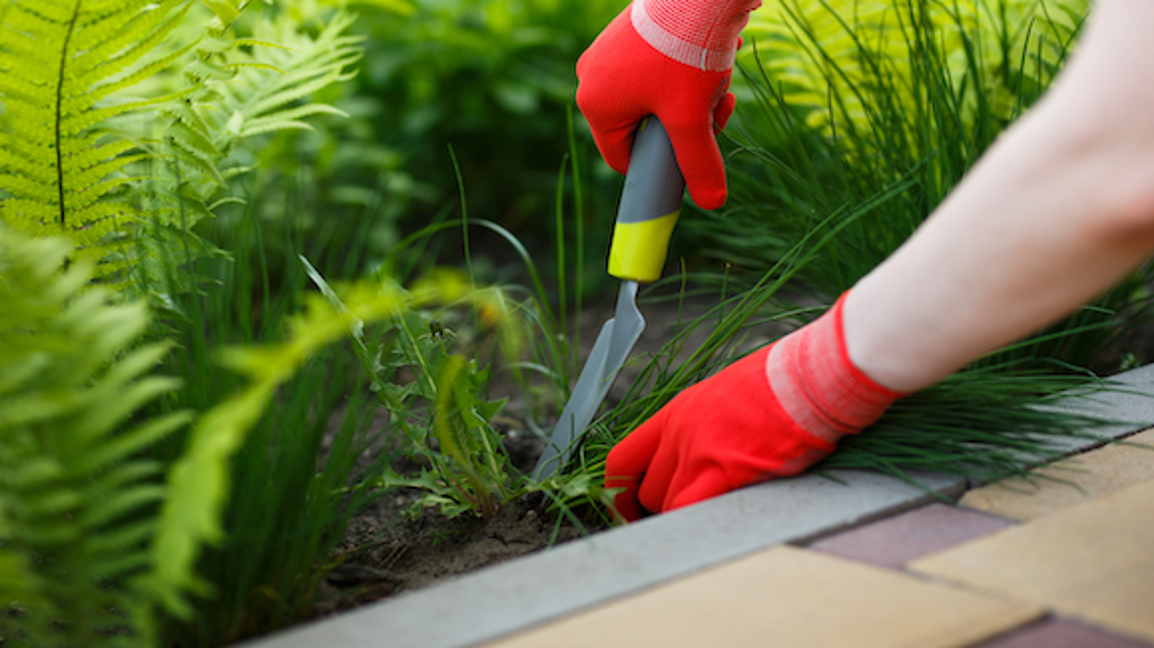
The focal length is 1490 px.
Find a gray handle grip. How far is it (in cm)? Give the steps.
Position in the image: (646, 206)
Endpoints: (636, 280), (660, 122)
Apparent span = sqrt((660 - 636)^2 + (280 - 122)^2) = 160 px
Actual span: about 9.7 cm
Distance = focal length * actual span / apparent span = 1490 * 9.7 / 160 = 90.3 cm
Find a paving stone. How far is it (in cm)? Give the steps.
Position in the image: (909, 535)
Endpoints: (808, 547), (1011, 521)
Apparent span = sqrt((1011 - 808)^2 + (547 - 521)^2) = 205 px
Actual span: about 10.3 cm
Distance = focal length * actual span / apparent span = 1490 * 10.3 / 205 = 74.9 cm
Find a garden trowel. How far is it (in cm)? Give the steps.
Position in the image: (630, 270)
Endpoints: (547, 477), (658, 122)
Apparent span = sqrt((658 - 547)^2 + (477 - 122)^2) = 372 px
Actual span: about 22.5 cm
Distance = focal length * actual span / apparent span = 1490 * 22.5 / 372 = 90.1 cm
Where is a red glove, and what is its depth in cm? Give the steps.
Position in the image: (748, 423)
Endpoints: (608, 487), (856, 367)
Apparent span = sqrt((856 - 608)^2 + (487 - 367)^2) = 276 px
Actual span: about 14.7 cm
Distance = focal length * actual span / apparent span = 1490 * 14.7 / 276 = 79.4 cm
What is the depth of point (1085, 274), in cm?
64.4
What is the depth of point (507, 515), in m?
0.884
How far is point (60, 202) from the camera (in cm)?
88.2
